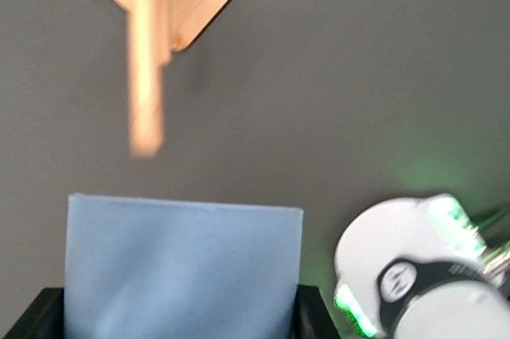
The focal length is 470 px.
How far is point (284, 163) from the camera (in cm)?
53.6
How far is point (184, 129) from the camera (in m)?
0.517
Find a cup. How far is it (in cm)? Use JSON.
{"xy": [181, 319], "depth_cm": 11.6}
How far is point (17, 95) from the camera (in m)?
0.496
